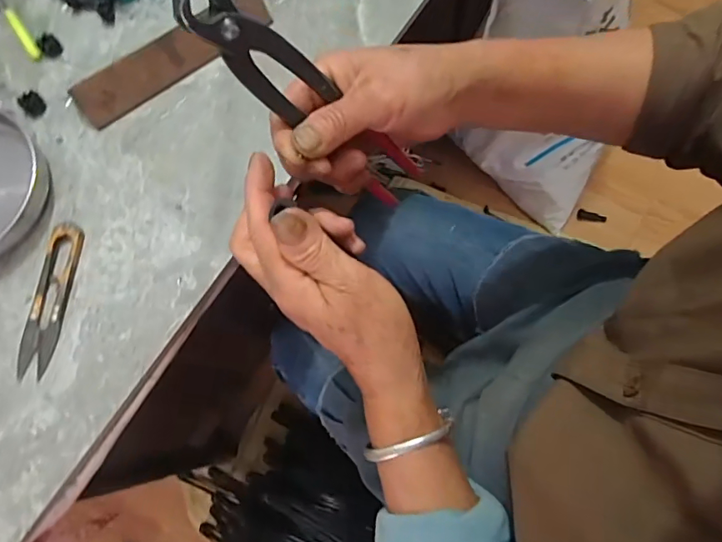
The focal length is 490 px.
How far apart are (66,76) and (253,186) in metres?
0.286

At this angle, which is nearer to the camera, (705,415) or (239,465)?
(705,415)

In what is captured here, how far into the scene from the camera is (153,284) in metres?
0.375

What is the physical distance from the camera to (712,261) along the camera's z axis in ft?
0.837

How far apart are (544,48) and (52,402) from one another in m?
0.415

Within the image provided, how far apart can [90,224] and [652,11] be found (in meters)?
1.827

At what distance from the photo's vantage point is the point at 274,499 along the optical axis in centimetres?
85.0

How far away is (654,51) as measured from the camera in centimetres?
32.3

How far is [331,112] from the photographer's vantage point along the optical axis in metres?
0.280

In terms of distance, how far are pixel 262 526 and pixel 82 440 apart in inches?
23.41

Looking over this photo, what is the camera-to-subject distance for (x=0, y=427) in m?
0.352

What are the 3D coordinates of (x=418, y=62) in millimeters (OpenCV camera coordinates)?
(33, -120, 282)

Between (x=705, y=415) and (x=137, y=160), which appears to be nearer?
(x=705, y=415)

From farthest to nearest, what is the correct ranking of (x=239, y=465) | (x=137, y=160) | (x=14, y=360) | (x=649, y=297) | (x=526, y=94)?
(x=239, y=465)
(x=137, y=160)
(x=14, y=360)
(x=526, y=94)
(x=649, y=297)

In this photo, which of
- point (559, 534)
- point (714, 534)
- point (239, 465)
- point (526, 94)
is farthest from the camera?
point (239, 465)

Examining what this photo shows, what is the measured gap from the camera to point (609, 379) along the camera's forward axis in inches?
11.48

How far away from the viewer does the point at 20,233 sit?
0.393 meters

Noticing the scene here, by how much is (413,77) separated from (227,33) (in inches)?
4.06

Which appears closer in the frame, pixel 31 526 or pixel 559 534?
pixel 559 534

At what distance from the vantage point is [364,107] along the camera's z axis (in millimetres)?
276

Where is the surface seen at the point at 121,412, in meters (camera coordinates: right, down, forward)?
(-0.173, 0.102, 0.353)

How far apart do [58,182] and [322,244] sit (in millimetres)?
278

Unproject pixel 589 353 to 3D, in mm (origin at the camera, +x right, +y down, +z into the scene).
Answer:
(148, 54, 317)
